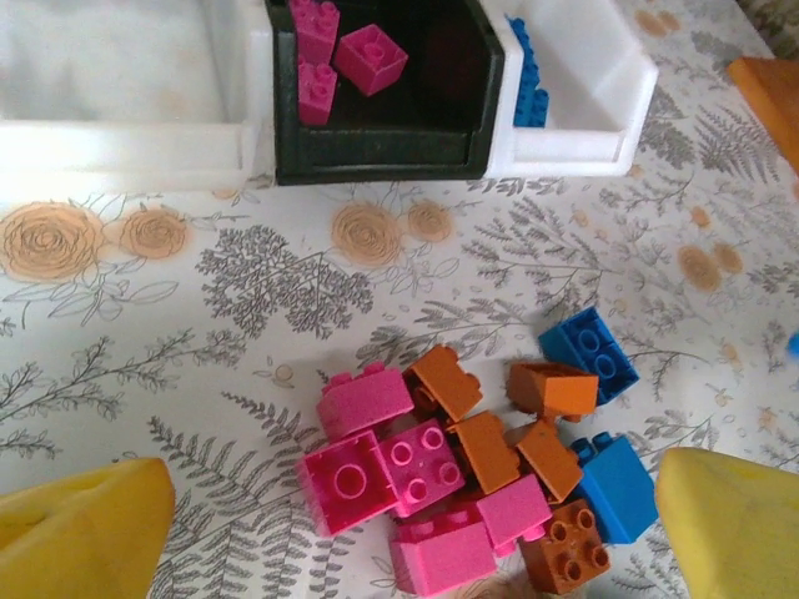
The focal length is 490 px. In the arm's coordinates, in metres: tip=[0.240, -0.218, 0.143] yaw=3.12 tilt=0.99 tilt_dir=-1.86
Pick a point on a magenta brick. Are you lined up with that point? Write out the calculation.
Magenta brick: at (372, 398)
Spot straight below the gripper: (297, 522)
Gap right in the image ≈ 0.021 m
Gap up in the image ≈ 0.044 m
Image right, in the arm's axes = (cos(yaw), sin(yaw)) = (cos(3.12), sin(3.12)) = (-1.000, 0.022)
Image up, in the arm's axes = (-sin(yaw), cos(yaw)) = (-0.022, -1.000)
Move = gap right × image right + gap up × image up = 0.021 × (-1.000, 0.022) + 0.044 × (-0.022, -1.000) = (-0.022, -0.044) m
New position = tip + move = (0.240, -0.218) + (-0.022, -0.044) = (0.218, -0.262) m
Distance to move = √((-0.022)² + (-0.044)²) = 0.049 m
Lined up (within 0.02 m)? 0.049 ≥ 0.02, so no
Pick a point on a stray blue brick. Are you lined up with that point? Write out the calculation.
Stray blue brick: at (581, 342)
Spot straight below the gripper: (297, 522)
Gap right in the image ≈ 0.140 m
Gap up in the image ≈ 0.088 m
Image right, in the arm's axes = (cos(yaw), sin(yaw)) = (cos(3.12), sin(3.12)) = (-1.000, 0.022)
Image up, in the arm's axes = (-sin(yaw), cos(yaw)) = (-0.022, -1.000)
Move = gap right × image right + gap up × image up = 0.140 × (-1.000, 0.022) + 0.088 × (-0.022, -1.000) = (-0.142, -0.085) m
New position = tip + move = (0.240, -0.218) + (-0.142, -0.085) = (0.098, -0.303) m
Distance to move = √((-0.142)² + (-0.085)²) = 0.165 m
Lined up (within 0.02 m)? 0.165 ≥ 0.02, so no
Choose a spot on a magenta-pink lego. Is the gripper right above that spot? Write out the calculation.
Magenta-pink lego: at (370, 59)
Spot straight below the gripper: (297, 522)
Gap right in the image ≈ 0.014 m
Gap up in the image ≈ 0.255 m
Image right, in the arm's axes = (cos(yaw), sin(yaw)) = (cos(3.12), sin(3.12)) = (-1.000, 0.022)
Image up, in the arm's axes = (-sin(yaw), cos(yaw)) = (-0.022, -1.000)
Move = gap right × image right + gap up × image up = 0.014 × (-1.000, 0.022) + 0.255 × (-0.022, -1.000) = (-0.020, -0.255) m
New position = tip + move = (0.240, -0.218) + (-0.020, -0.255) = (0.220, -0.473) m
Distance to move = √((-0.020)² + (-0.255)²) = 0.256 m
Lined up (within 0.02 m)? 0.256 ≥ 0.02, so no
